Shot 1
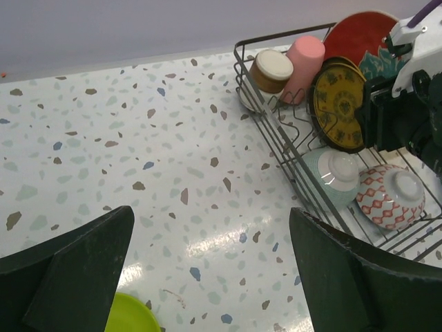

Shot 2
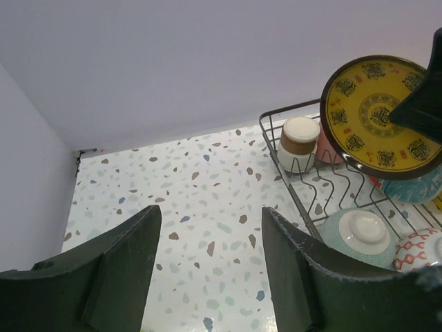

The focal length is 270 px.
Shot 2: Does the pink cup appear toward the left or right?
right
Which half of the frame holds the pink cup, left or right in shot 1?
right
